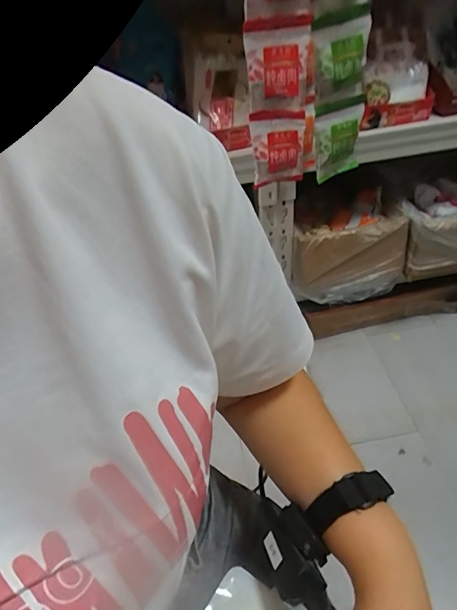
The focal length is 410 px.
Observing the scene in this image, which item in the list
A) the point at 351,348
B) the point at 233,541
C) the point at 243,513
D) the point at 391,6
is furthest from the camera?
the point at 351,348

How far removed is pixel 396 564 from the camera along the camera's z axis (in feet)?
0.895

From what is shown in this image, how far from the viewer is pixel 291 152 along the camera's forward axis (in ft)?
2.257

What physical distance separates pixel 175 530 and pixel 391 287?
0.940m

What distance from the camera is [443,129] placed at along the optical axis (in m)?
0.874

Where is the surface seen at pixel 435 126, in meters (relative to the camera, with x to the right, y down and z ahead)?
(0.434, -0.373, 0.864)

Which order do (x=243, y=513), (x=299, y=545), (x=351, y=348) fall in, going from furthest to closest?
1. (x=351, y=348)
2. (x=243, y=513)
3. (x=299, y=545)

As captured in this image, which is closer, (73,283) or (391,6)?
(73,283)

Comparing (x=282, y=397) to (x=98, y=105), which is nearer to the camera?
(x=98, y=105)

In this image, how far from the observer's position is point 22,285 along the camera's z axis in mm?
158

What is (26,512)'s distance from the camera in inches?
6.76

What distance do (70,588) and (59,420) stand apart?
0.074 m

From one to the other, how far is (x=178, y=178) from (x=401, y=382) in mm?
1033

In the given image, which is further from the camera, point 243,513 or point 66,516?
point 243,513

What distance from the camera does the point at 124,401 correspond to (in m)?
0.179

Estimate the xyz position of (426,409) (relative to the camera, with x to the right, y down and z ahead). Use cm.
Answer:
(49.4, 26.1, 103.3)

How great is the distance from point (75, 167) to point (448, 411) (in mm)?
1095

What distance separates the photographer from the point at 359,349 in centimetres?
112.5

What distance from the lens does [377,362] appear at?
109.8cm

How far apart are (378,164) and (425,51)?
0.254 m

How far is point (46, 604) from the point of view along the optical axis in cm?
17.2

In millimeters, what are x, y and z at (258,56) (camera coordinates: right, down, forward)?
(43, -350, 581)

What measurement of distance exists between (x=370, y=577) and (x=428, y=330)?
1.001 metres
